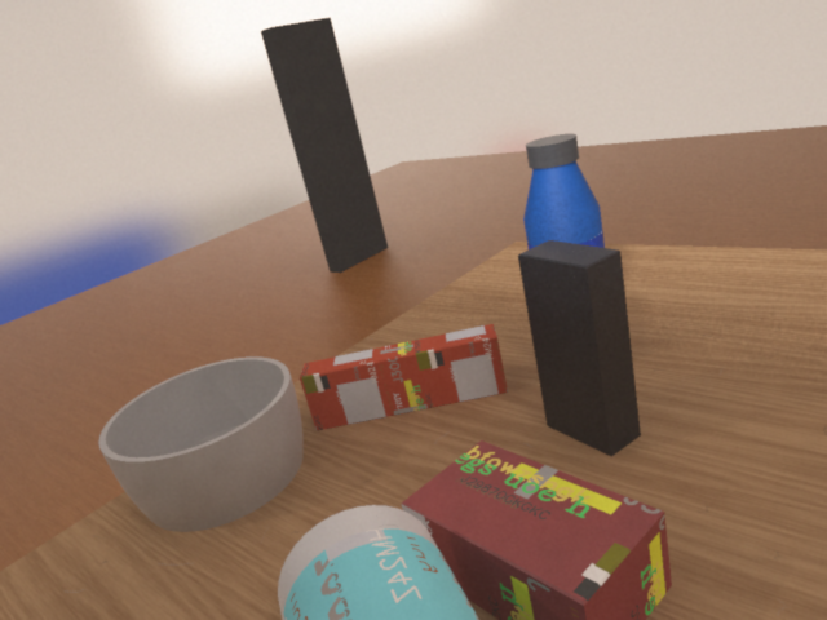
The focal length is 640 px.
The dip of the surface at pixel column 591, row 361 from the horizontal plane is 90°.
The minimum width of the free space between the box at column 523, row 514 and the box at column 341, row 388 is 10.2cm.
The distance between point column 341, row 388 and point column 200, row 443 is 10.4cm.
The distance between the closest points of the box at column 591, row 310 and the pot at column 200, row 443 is 14.2cm.
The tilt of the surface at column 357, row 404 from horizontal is 90°.
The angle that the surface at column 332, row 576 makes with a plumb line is 73°.
